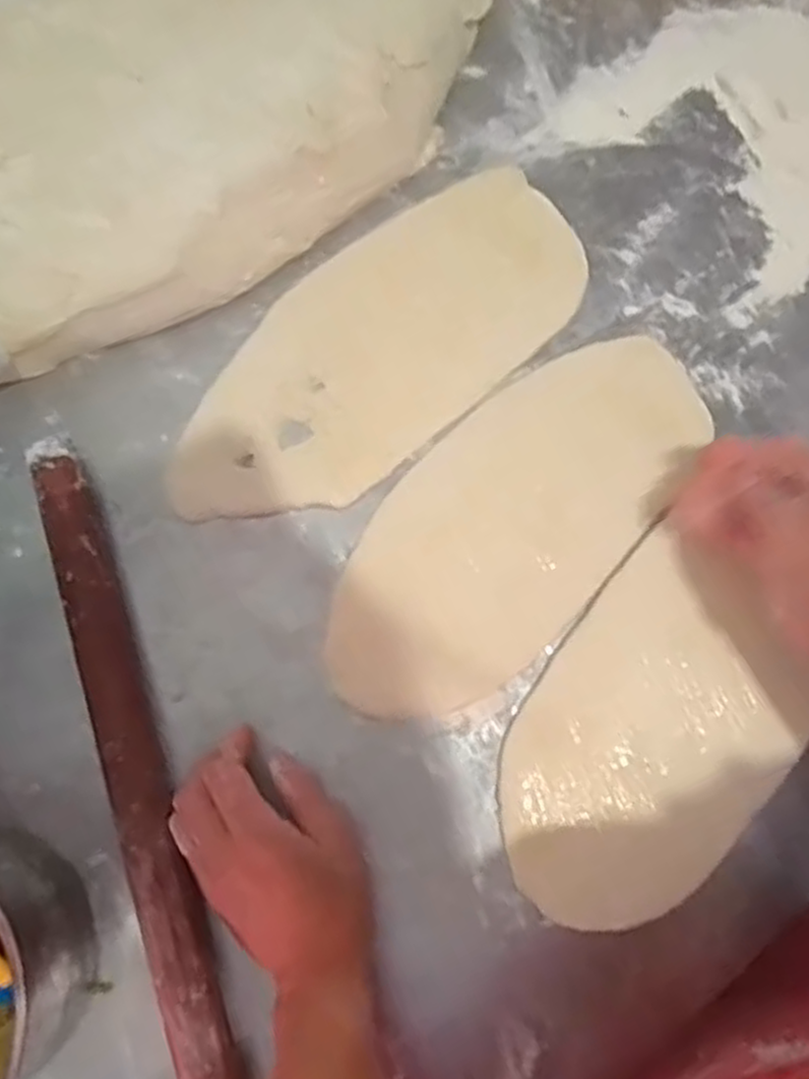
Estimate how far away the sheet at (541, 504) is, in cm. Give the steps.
Opposite edges: (655, 340), (358, 711)
Physical span ≈ 29.1 cm
Apparent span = √((655 − 358)² + (711 − 340)²) = 475 px
Focal length ≈ 790 px
Depth = focal length × physical span / apparent span = 790 × 29.1 / 475 = 48.4 cm
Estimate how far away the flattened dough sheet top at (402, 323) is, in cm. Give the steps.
Opposite edges: (176, 512), (554, 204)
Physical span ≈ 31.2 cm
Apparent span = √((554 − 176)² + (512 − 204)²) = 488 px
Depth = focal length × physical span / apparent span = 790 × 31.2 / 488 = 50.5 cm
